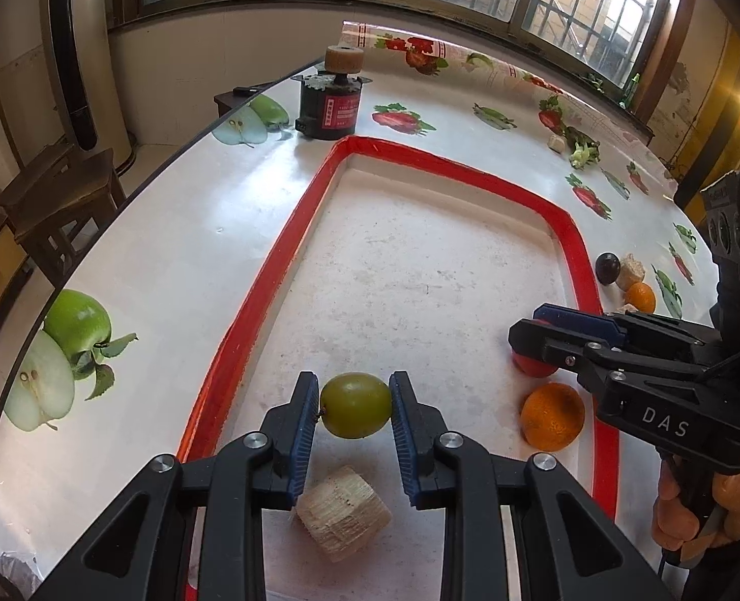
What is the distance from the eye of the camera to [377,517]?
0.095 metres

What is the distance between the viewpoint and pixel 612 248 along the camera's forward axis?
277mm

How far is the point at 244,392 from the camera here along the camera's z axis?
134 mm

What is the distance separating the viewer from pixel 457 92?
44.2 cm

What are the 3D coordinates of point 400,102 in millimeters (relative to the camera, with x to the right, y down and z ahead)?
(44, -268, 363)

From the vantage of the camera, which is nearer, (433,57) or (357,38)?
(357,38)

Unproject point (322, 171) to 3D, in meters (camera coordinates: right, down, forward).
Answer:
(-0.030, -0.084, 0.190)

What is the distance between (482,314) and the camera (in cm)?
18.5

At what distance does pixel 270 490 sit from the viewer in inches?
2.56

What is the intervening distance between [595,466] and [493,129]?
421mm

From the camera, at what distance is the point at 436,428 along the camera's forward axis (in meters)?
0.088

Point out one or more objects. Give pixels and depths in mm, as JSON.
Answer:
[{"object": "red-rimmed white tray", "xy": [581, 266], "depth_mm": 204}, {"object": "green grape-like fruit", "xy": [355, 404], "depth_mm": 106}]

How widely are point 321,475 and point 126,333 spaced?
127 millimetres

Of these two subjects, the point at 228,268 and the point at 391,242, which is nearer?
the point at 228,268

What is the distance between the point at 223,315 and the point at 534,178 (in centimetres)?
35.1

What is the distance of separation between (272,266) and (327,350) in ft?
0.163

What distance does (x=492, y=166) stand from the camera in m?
0.303
